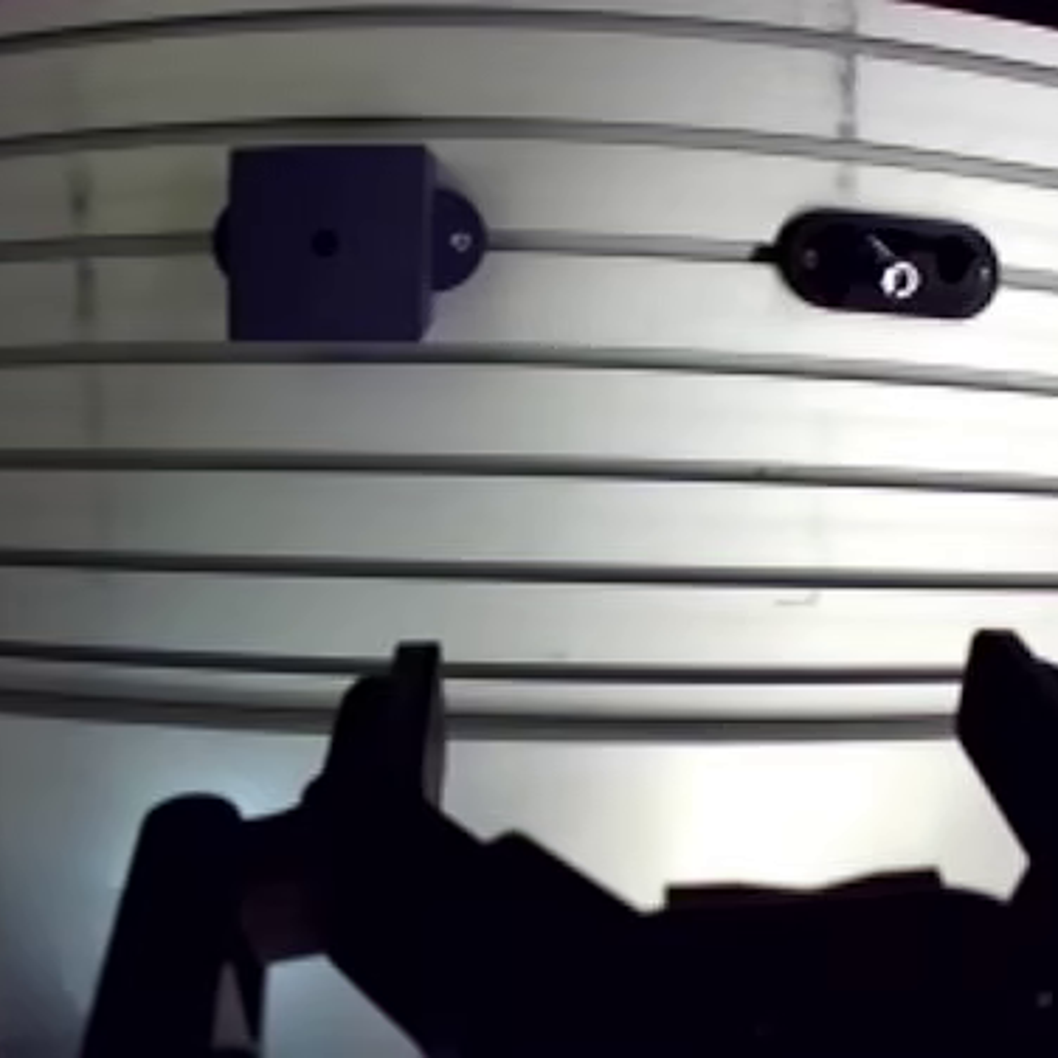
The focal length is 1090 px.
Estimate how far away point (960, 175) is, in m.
0.449
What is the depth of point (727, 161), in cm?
44.7
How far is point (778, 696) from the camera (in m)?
0.520
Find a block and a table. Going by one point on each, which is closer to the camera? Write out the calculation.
Block: at (291, 279), depth ≈ 39.3 cm
Table: at (597, 536), depth ≈ 49.6 cm
Comparison: 39.3 < 49.6
Answer: block
